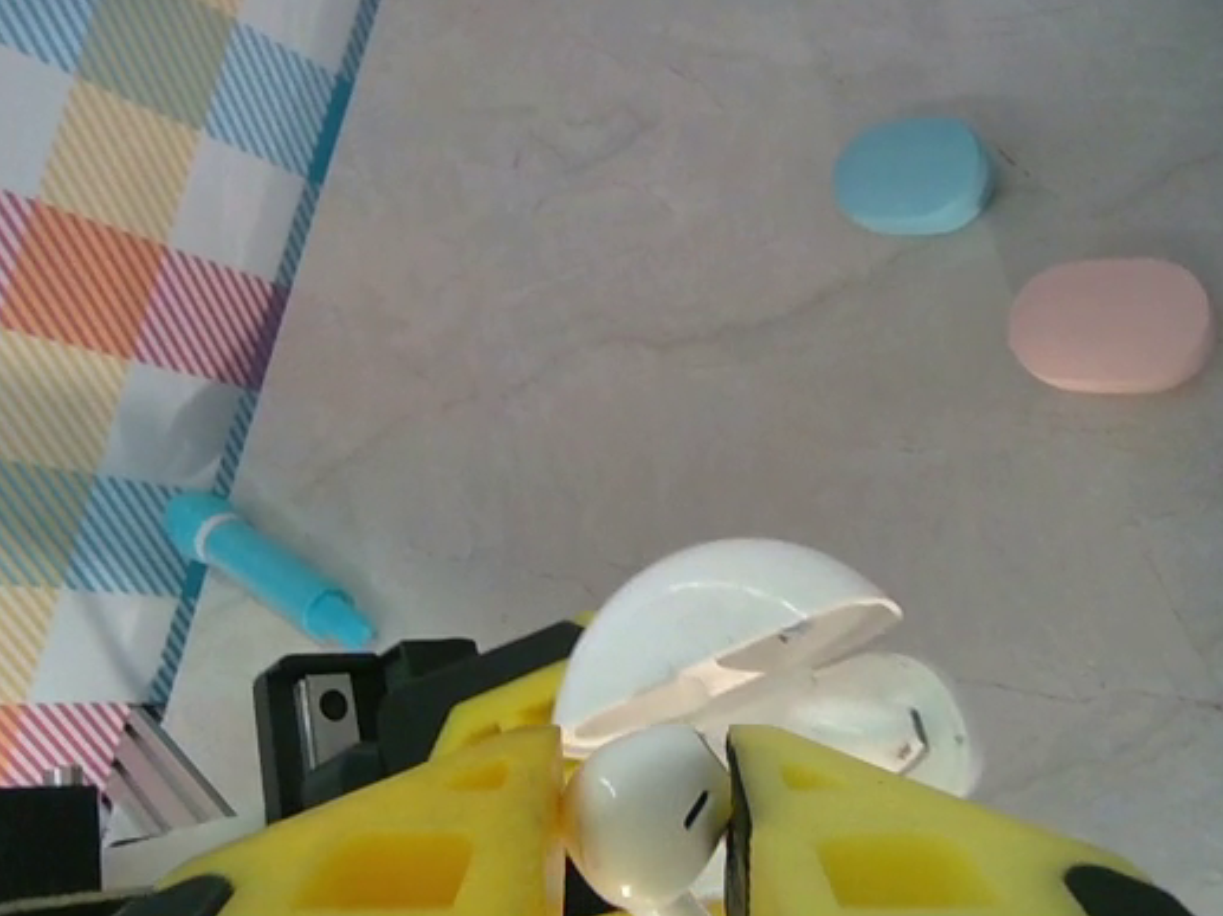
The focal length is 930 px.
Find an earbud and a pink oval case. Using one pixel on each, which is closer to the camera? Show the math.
Earbud: pixel (649, 801), depth ≈ 8.3 cm
Pink oval case: pixel (1096, 325), depth ≈ 29.2 cm
Depths: 8.3 < 29.2
Closer: earbud
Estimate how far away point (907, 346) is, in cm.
35.9
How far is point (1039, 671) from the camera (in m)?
0.30
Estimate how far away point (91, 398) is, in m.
0.66
